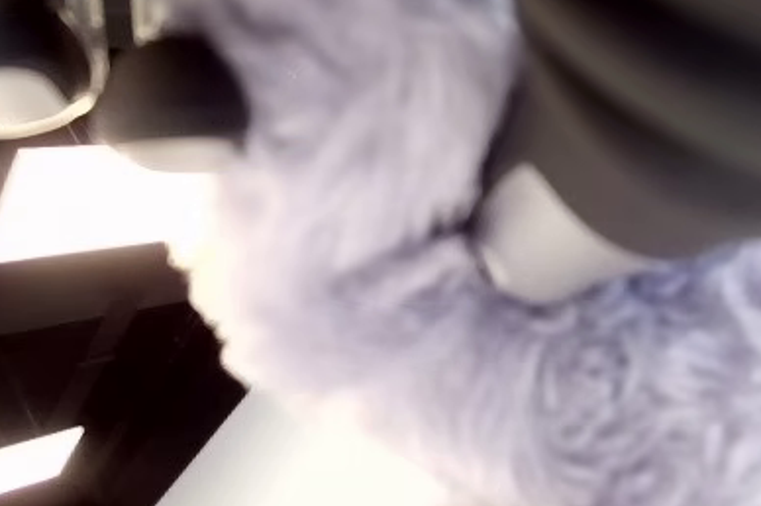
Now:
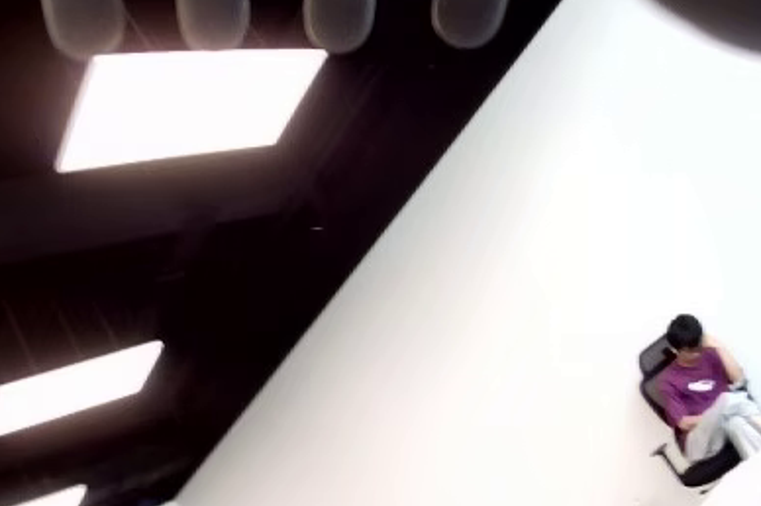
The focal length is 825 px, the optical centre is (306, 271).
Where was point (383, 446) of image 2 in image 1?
out of view
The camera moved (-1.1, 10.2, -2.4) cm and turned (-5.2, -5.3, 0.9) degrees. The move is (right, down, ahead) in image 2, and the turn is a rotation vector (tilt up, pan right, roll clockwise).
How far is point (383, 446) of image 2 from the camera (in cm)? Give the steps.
Match in image 1: out of view, so can't triangulate
Estimated depth ≈ 524.5 cm
